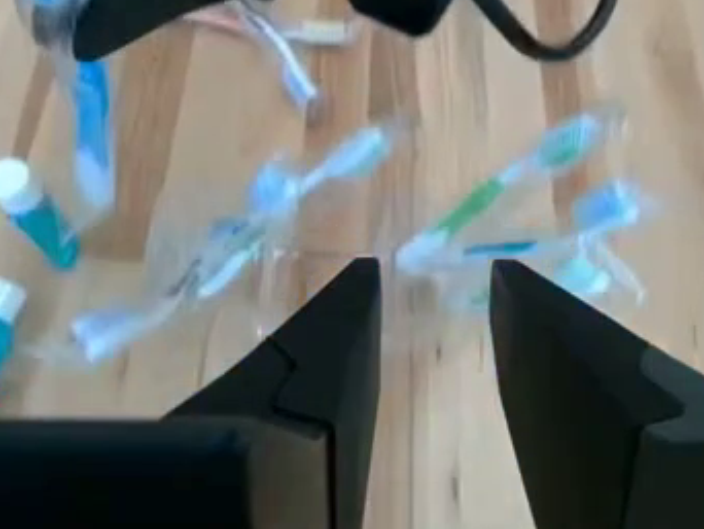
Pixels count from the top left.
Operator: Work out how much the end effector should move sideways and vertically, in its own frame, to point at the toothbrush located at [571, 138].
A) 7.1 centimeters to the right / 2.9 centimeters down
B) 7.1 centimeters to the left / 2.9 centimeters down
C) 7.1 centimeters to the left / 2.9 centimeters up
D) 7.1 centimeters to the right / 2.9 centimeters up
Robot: A
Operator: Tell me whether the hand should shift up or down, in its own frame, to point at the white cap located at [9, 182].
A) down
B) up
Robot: A
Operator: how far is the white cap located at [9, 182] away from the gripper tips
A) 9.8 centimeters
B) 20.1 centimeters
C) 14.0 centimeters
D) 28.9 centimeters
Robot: D
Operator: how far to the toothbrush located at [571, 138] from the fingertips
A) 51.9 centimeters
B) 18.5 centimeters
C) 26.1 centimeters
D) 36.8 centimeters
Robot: B
